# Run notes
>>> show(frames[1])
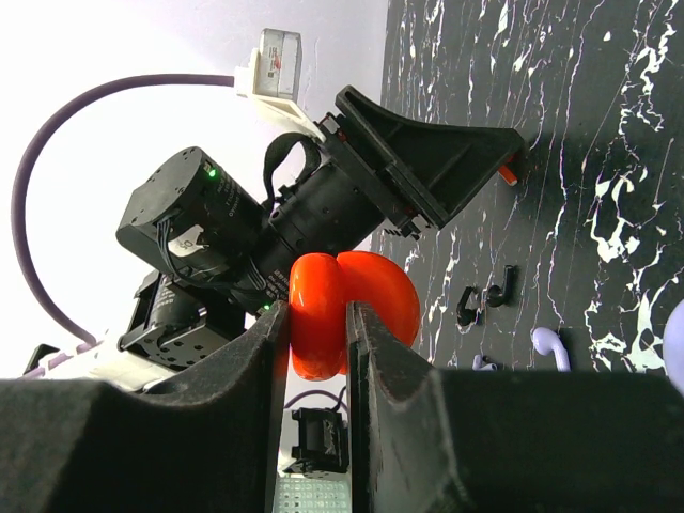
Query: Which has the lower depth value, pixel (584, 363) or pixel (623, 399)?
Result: Pixel (623, 399), it seems.
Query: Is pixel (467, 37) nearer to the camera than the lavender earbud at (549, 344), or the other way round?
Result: The lavender earbud at (549, 344), by the look of it.
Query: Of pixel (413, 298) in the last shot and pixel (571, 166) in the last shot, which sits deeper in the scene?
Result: Pixel (571, 166) in the last shot is more distant.
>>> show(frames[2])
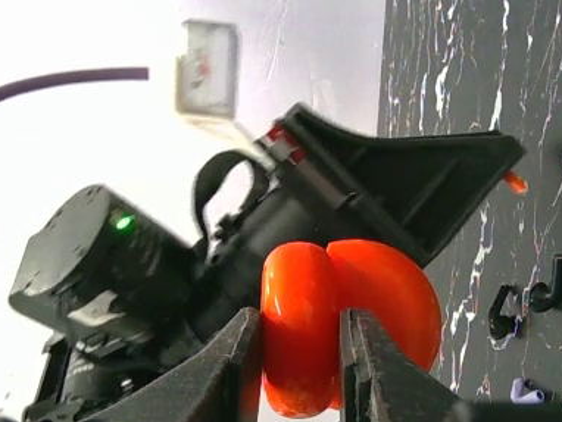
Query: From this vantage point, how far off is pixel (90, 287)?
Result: It's roughly 9.8 in from the lens.
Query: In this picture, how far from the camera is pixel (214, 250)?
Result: The depth is 11.9 in.
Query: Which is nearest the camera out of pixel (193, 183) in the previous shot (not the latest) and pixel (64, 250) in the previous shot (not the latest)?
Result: Going with pixel (193, 183) in the previous shot (not the latest).
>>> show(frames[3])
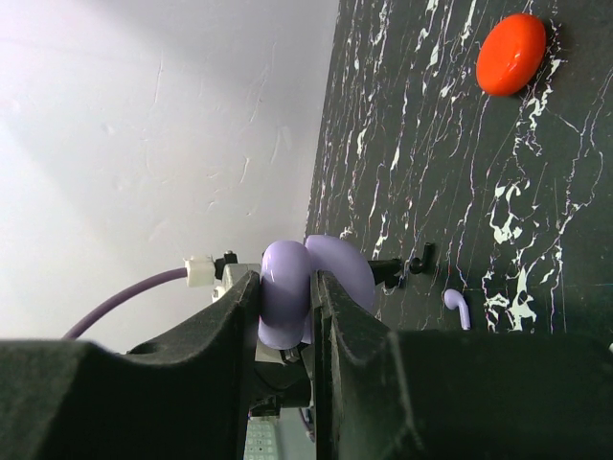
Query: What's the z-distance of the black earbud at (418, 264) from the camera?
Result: I'd estimate 13.4 in.
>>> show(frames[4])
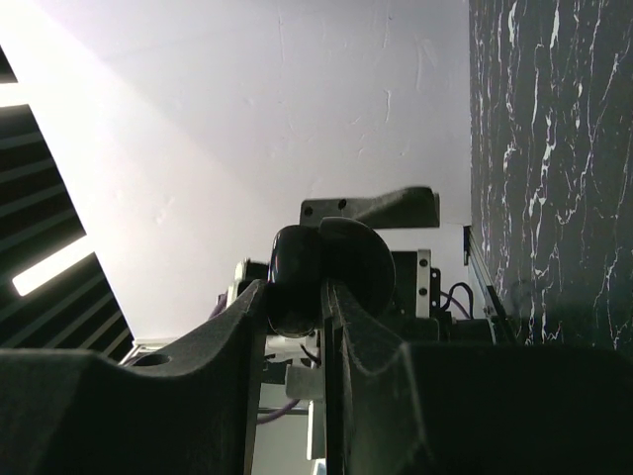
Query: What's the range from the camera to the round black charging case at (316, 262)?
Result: The round black charging case at (316, 262) sits about 5.4 in away.
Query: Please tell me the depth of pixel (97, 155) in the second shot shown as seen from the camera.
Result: Pixel (97, 155) in the second shot shown sits about 30.3 in away.
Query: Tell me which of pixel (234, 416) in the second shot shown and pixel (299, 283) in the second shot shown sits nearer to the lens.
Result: Pixel (234, 416) in the second shot shown is in front.
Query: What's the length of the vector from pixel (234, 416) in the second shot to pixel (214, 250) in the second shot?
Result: I'd say 8.2 in.
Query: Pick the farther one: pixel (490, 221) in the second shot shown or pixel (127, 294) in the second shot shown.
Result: Pixel (490, 221) in the second shot shown, it's more distant.
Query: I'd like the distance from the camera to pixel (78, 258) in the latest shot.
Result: Somewhere near 80.5 in.
